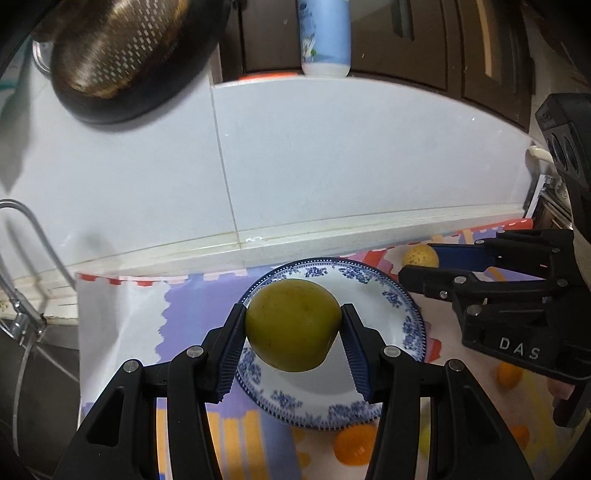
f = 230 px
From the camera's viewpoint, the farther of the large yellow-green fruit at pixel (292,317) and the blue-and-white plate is the blue-and-white plate.
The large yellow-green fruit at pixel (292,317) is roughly 0.042 m across.
